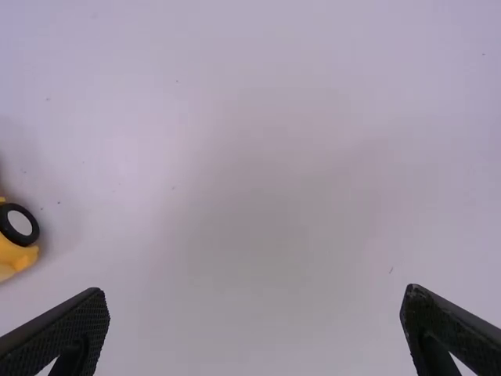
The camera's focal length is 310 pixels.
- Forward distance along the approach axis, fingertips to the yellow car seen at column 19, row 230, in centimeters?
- 7.2 centimeters forward.
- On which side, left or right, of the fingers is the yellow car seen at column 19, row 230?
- Left, as far as I can tell.
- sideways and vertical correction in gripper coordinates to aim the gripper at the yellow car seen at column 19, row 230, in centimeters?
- It's 13.0 centimeters left and 2.1 centimeters down.
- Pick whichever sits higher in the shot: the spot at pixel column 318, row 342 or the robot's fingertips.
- The robot's fingertips are higher in the shot.
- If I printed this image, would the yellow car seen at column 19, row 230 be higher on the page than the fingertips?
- Yes.
